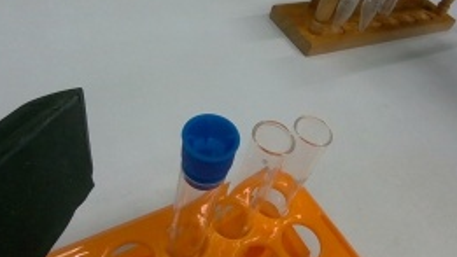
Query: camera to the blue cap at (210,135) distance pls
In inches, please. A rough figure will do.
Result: 4 in.
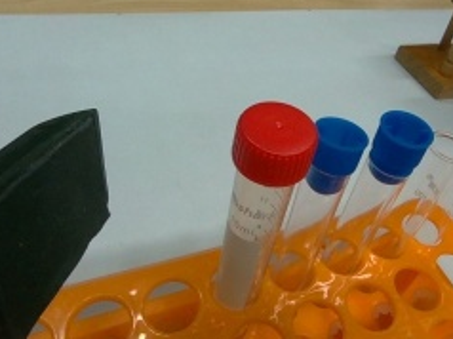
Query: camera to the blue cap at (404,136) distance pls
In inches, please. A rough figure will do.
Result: 5 in.
